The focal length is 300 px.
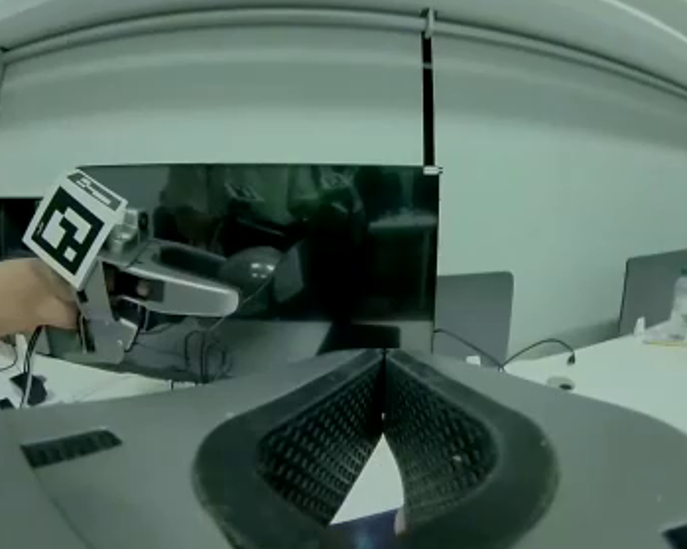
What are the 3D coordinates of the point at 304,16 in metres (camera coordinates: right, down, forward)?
(-0.148, -0.775, 0.700)

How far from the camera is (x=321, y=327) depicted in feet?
1.585

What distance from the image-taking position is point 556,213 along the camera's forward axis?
2.840 ft

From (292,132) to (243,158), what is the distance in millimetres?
166

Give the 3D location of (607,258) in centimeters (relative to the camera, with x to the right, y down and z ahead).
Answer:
(101.5, -1.1, 90.4)

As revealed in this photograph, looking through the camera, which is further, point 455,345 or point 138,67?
point 138,67

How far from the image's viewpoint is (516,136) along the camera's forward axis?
31.97 inches

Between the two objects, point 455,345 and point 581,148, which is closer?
point 455,345

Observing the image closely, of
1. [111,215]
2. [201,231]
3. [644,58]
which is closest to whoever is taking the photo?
[111,215]

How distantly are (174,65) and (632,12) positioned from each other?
167.1cm

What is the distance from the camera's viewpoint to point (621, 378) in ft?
1.745

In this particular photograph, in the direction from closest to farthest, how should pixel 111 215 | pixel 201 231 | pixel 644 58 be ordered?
pixel 111 215 → pixel 201 231 → pixel 644 58

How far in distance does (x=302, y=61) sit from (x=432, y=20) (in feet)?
1.452

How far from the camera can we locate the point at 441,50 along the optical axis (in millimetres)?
753

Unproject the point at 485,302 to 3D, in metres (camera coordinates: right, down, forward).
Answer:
(0.310, 0.070, 0.622)

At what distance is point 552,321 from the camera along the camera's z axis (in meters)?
0.945

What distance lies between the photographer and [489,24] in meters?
0.703

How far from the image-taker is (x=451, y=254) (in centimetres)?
88.9

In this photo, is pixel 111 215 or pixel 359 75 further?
pixel 359 75

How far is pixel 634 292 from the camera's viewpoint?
0.641 meters

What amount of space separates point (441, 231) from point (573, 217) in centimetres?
52.5

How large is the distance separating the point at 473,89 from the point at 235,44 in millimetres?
797

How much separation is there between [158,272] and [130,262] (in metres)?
0.025
